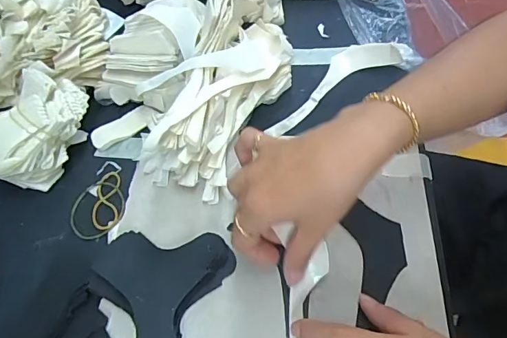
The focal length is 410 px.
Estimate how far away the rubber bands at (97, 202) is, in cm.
37.9
